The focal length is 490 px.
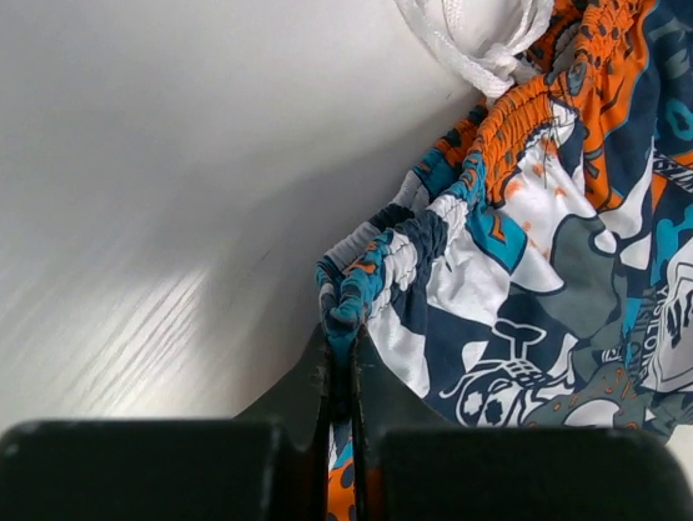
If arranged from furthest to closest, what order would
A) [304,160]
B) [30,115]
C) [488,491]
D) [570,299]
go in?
[570,299] > [304,160] > [30,115] > [488,491]

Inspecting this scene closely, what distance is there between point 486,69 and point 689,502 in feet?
0.636

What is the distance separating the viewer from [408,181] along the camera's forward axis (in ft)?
0.603

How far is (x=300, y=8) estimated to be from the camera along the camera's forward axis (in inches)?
6.13

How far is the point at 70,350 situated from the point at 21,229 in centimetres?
4.1

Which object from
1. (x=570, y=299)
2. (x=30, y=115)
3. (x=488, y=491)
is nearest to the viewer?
(x=488, y=491)

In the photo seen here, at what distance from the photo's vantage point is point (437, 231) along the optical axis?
0.175 metres

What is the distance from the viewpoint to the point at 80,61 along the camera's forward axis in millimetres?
129

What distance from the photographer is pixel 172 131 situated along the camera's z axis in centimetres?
14.7

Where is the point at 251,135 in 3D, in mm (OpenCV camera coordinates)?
(-31, -41, 161)

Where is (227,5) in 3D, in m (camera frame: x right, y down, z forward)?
(-0.035, -0.074, 0.144)

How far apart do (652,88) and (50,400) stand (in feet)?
0.954

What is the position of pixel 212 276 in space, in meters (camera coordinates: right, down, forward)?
(-0.047, 0.006, 0.169)

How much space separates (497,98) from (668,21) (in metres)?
0.109

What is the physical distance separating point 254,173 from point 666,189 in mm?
236

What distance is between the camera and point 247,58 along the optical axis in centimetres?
15.2

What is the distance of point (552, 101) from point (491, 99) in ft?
0.094

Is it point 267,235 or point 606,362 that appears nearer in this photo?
point 267,235

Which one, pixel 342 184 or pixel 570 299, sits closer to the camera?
pixel 342 184

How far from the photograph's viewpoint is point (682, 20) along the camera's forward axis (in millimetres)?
239

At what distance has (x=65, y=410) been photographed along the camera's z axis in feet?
0.516

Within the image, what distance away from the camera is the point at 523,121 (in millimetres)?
202

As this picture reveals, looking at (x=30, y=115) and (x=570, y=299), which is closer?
(x=30, y=115)
